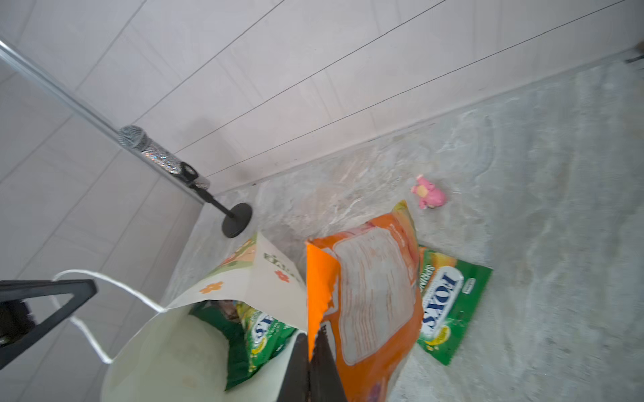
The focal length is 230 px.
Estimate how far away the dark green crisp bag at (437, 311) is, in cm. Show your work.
Real size ≈ 13.4 cm
Edges: (425, 349), (455, 258)
Apparent size = √((455 − 425)² + (349 − 258)²) = 96 px
Depth = focal length × real size / apparent size = 230 × 13.4 / 96 = 32.1 cm
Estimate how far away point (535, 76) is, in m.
0.454
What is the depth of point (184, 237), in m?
0.870
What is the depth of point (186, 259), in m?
0.776
